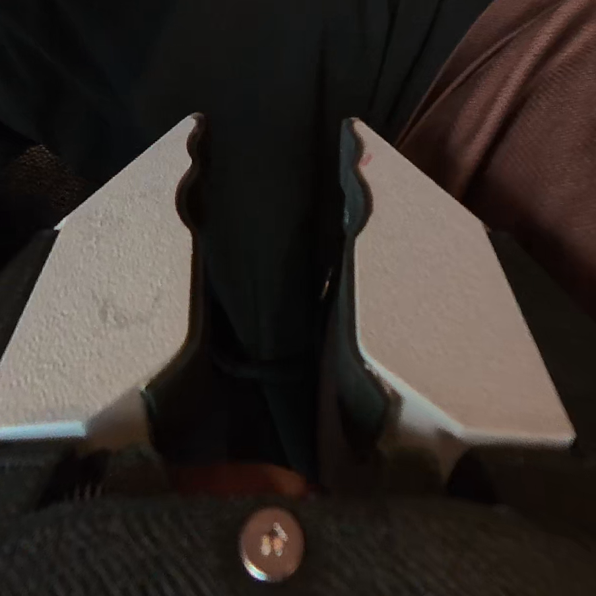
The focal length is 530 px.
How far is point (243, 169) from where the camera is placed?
0.201 metres

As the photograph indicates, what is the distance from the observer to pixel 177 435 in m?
0.081

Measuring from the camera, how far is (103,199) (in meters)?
0.097

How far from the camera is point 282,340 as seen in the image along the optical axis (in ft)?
0.700

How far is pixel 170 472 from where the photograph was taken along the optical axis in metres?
0.173

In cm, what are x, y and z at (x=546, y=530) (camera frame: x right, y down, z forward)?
(2.5, 2.2, 6.2)

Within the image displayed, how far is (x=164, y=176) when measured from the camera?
103 millimetres

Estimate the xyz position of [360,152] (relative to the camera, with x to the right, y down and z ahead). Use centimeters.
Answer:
(1.3, -3.2, 11.1)

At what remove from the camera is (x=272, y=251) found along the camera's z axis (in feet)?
0.680

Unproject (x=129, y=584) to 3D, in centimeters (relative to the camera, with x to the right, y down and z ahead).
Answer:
(-1.5, 2.4, 5.4)

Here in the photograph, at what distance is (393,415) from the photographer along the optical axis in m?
0.074

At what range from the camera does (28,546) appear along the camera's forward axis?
0.055m
